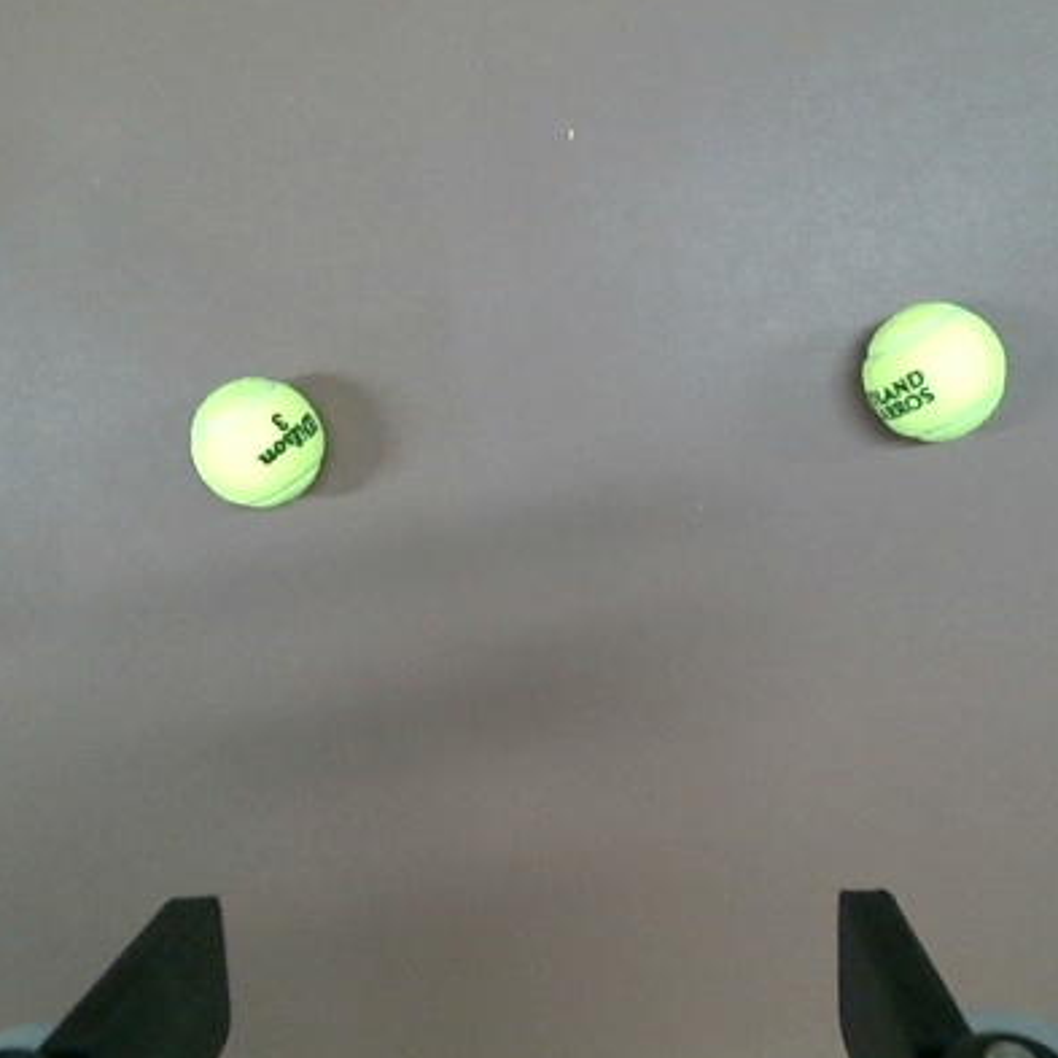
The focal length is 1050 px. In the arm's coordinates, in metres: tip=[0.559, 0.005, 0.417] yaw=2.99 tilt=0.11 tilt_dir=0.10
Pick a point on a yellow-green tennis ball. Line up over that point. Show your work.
Yellow-green tennis ball: pixel (932, 364)
Going straight down, the gripper lands at: (658, 530)
Error right in the picture ≈ 0.133 m
Error up in the picture ≈ 0.088 m
Picture right, in the arm's axes = (cos(yaw), sin(yaw)) = (cos(2.99), sin(2.99)) = (-0.989, 0.151)
Picture up, in the arm's axes = (-sin(yaw), cos(yaw)) = (-0.151, -0.989)
Move = error right × picture right + error up × picture up = 0.133 × (-0.989, 0.151) + 0.088 × (-0.151, -0.989) = (-0.145, -0.067) m
New position = tip + move = (0.559, 0.005) + (-0.145, -0.067) = (0.414, -0.062) m
Length of the move = √((-0.145)² + (-0.067)²) = 0.160 m
Lined up to begin with (within 0.02 m)? 0.160 ≥ 0.02, so no
